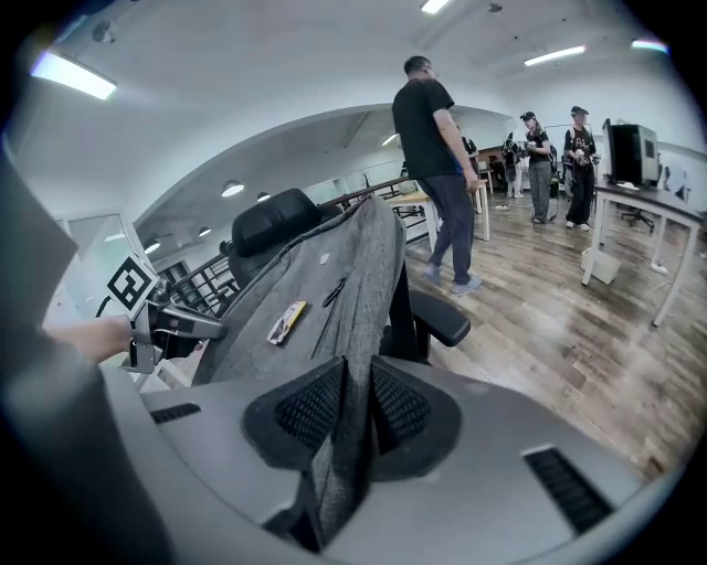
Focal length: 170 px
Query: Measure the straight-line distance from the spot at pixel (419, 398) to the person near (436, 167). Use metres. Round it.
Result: About 1.18 m.
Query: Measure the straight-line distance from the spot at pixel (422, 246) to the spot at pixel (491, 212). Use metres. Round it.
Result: About 1.85 m.
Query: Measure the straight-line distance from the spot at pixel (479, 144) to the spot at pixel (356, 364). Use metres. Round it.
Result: About 6.10 m.
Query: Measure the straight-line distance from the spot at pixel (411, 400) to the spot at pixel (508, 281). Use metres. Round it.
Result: About 1.65 m.
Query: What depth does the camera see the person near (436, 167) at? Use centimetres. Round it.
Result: It's roughly 86 cm from the lens.
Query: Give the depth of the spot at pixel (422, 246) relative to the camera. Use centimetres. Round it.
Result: Its depth is about 232 cm.
